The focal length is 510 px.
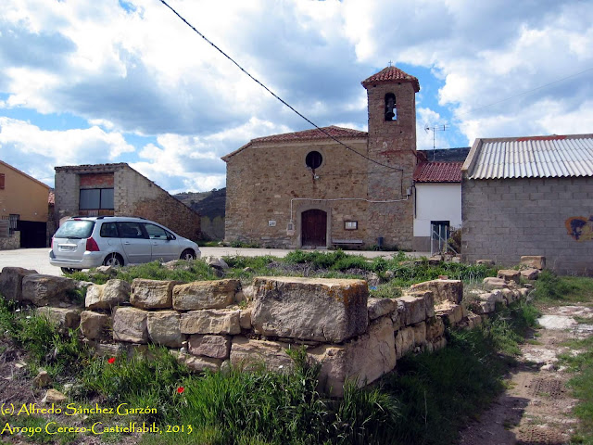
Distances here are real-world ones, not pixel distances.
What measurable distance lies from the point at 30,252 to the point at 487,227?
17.5m

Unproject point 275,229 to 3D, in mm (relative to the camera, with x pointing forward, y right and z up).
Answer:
(26875, -1103, -368)

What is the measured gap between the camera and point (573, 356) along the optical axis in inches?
251

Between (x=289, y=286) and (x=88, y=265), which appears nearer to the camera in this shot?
(x=289, y=286)

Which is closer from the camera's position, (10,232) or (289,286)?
(289,286)

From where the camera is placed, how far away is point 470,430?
14.4 feet

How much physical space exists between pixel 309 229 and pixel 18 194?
16934 mm

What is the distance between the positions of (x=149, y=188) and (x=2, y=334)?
25.1m

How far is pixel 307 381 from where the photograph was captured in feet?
11.7

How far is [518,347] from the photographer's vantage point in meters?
6.99

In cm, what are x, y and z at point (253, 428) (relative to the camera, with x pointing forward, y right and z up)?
(344, -29, -140)

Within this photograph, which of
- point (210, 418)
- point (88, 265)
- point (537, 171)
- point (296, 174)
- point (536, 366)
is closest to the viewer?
point (210, 418)

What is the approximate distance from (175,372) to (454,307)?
3807 millimetres

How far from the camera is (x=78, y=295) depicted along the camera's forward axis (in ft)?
17.7

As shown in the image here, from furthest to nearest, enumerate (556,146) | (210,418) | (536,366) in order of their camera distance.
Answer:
1. (556,146)
2. (536,366)
3. (210,418)

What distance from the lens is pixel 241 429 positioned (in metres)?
3.47

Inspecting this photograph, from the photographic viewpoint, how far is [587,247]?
1397 cm

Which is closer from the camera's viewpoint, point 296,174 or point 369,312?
point 369,312

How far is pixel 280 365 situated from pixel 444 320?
119 inches

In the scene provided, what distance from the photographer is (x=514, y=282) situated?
10.8 metres

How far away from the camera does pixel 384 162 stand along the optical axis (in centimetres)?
2525

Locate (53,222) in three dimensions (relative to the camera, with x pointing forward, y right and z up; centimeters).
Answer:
(3050, -1461, 3)

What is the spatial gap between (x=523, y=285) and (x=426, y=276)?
7.17 ft
